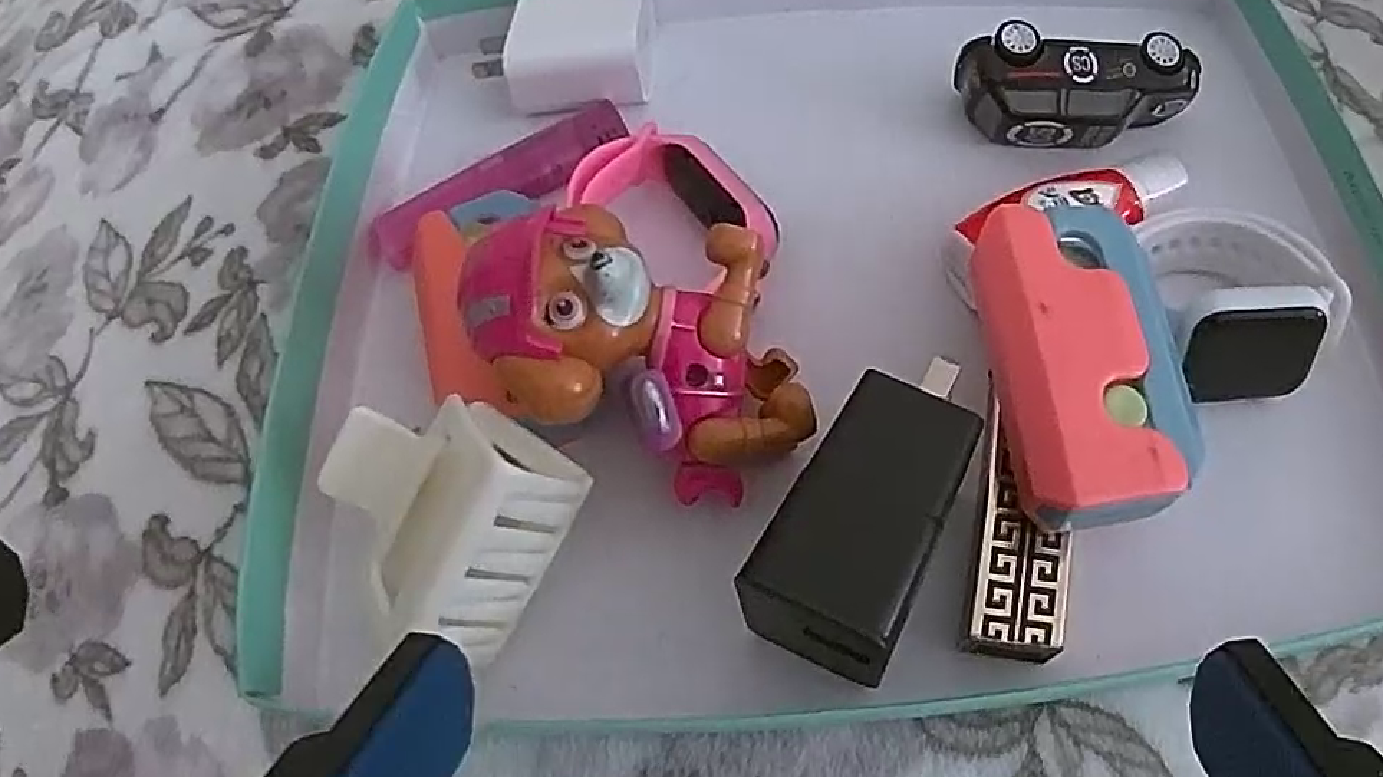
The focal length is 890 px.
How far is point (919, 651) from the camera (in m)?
0.18
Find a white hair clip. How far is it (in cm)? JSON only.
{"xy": [466, 523], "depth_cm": 15.4}
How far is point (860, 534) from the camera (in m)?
0.15
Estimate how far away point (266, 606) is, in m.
0.16
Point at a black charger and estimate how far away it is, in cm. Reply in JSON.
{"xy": [859, 529], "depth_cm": 15.4}
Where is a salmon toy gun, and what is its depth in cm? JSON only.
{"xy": [1087, 364], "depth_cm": 16.9}
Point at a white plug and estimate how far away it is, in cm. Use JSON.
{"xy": [580, 38], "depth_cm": 23.6}
